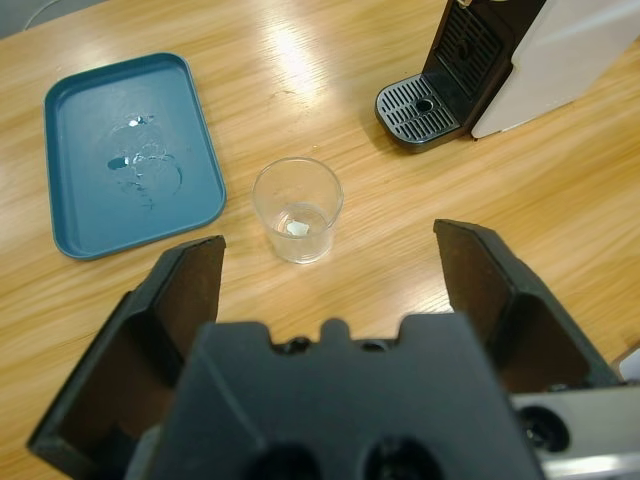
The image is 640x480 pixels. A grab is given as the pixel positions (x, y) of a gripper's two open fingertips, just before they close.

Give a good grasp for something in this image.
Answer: [[42, 173], [67, 165]]

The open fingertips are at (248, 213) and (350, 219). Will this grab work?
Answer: Yes

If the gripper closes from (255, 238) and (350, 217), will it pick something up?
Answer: Yes

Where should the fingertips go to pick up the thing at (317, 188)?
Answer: [[247, 207], [349, 200]]

